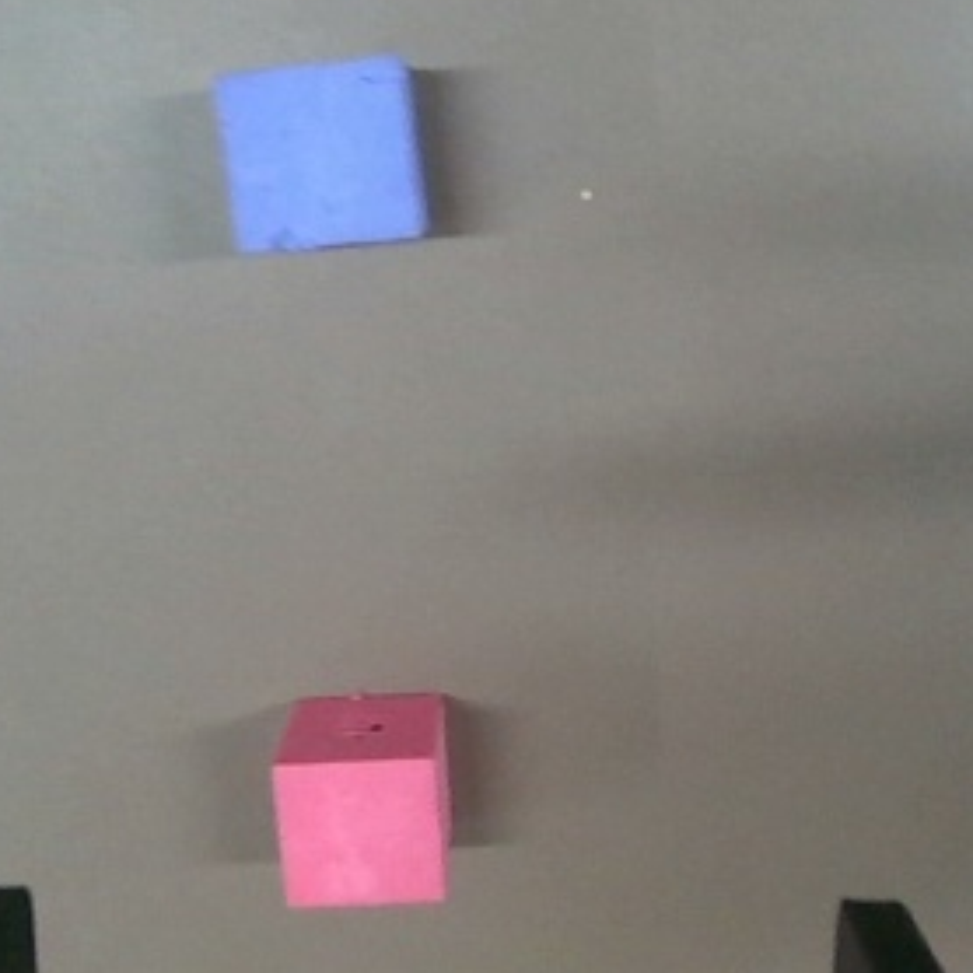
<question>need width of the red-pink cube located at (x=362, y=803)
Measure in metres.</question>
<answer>About 0.066 m, judging by the image.</answer>
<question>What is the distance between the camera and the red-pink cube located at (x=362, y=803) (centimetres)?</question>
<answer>Roughly 50.2 cm from the viewpoint.</answer>
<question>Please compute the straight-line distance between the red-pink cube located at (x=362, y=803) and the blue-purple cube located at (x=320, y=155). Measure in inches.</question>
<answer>Somewhere around 9.2 in.</answer>
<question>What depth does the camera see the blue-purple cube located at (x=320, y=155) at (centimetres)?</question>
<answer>Close to 44.5 cm.</answer>
